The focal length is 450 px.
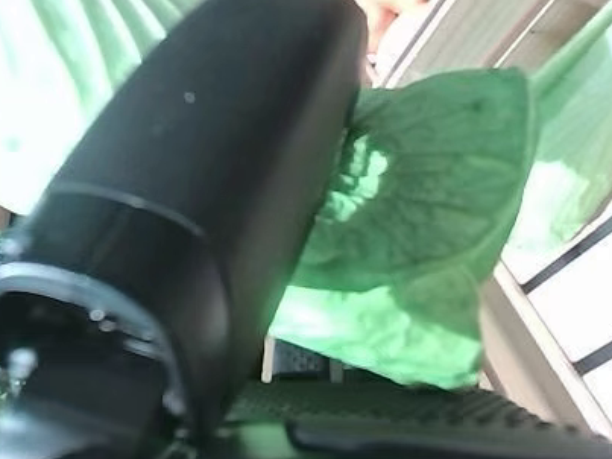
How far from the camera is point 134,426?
50mm

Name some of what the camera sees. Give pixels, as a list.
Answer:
- pale green cabbage (17, 52)

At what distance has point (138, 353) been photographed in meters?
0.055

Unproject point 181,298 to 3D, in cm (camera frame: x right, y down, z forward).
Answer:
(-1.5, 0.8, 5.4)

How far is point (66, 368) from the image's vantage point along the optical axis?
5.3 cm

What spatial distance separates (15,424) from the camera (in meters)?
0.051

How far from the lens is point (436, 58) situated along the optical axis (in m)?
0.373

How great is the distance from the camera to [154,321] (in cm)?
5.2

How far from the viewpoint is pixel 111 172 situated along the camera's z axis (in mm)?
60

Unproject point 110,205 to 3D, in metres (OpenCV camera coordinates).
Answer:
(-0.024, -0.003, 0.057)

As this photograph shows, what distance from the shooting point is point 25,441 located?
0.051 m
